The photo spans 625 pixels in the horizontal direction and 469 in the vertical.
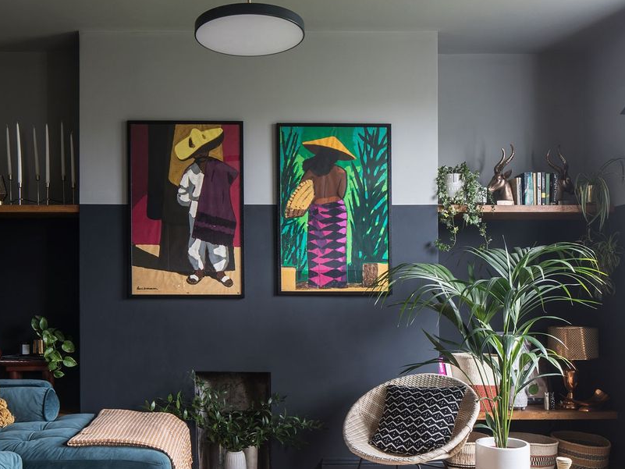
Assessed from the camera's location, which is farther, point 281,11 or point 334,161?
point 334,161

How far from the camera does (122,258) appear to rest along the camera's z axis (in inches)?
170

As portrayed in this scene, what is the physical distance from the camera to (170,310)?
431cm

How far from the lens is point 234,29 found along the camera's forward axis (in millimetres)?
3131

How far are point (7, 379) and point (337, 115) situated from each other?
2.78 metres

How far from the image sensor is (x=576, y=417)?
4.29m

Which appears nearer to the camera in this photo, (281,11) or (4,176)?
(281,11)

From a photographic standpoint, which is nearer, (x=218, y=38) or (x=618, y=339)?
(x=218, y=38)

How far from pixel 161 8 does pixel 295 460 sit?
118 inches

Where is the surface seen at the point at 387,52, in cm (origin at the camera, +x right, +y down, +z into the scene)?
(51, -123, 449)

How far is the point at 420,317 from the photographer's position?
14.3ft

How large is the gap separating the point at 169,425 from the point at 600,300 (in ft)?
9.64

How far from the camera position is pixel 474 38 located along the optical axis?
15.3ft

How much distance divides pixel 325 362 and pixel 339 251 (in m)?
0.74

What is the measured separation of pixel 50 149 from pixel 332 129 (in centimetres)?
204

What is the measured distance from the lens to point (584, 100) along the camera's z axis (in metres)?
4.90

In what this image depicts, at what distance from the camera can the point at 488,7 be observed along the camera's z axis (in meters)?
4.14

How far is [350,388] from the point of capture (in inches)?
170

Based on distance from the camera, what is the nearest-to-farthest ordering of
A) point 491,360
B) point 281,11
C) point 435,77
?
1. point 281,11
2. point 491,360
3. point 435,77

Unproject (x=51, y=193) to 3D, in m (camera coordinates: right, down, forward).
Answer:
(-1.87, -0.29, 4.64)

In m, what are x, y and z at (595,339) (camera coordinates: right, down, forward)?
(1.89, 0.70, 4.42)

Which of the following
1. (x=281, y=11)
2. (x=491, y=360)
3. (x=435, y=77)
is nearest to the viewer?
(x=281, y=11)

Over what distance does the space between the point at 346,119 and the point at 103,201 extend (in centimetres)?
172
